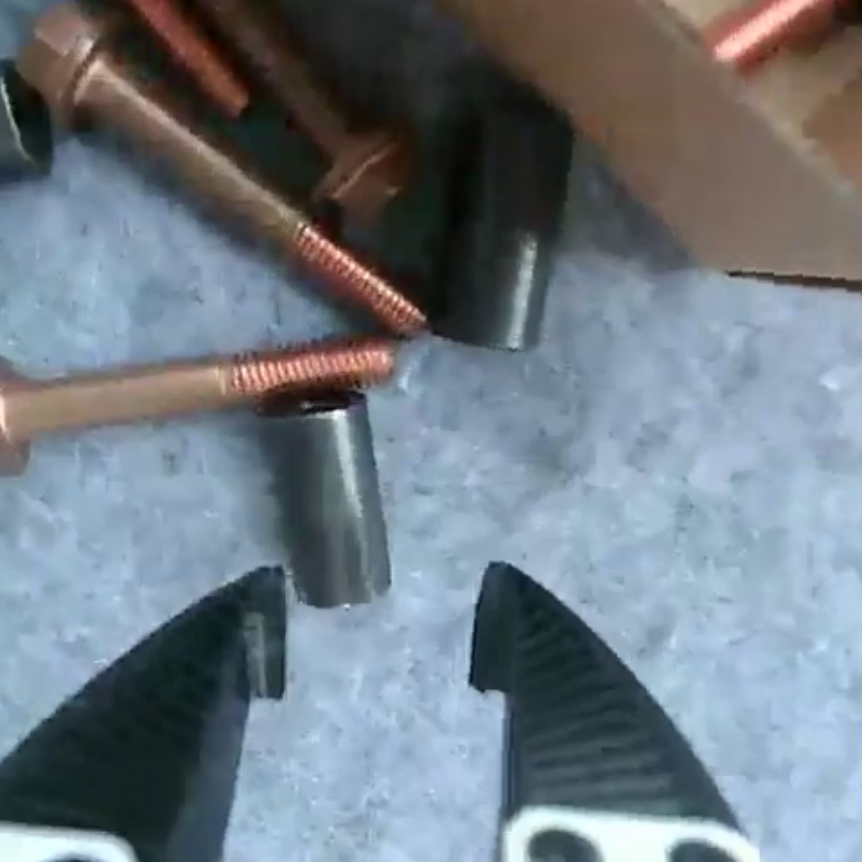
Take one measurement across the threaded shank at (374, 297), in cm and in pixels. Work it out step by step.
True size ~ 2.5 cm
Opposite edges: (297, 240), (419, 331)
Apparent size = sqrt((419 - 297)**2 + (331 - 240)**2) = 152 px
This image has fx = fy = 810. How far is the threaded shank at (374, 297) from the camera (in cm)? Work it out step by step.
Distance = focal length * true size / apparent size = 810 * 2.5 / 152 = 13.3 cm
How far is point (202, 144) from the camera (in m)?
0.12
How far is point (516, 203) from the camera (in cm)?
12.3
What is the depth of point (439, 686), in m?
0.16
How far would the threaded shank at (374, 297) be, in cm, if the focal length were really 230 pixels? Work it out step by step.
Distance = focal length * true size / apparent size = 230 * 2.5 / 152 = 3.8 cm
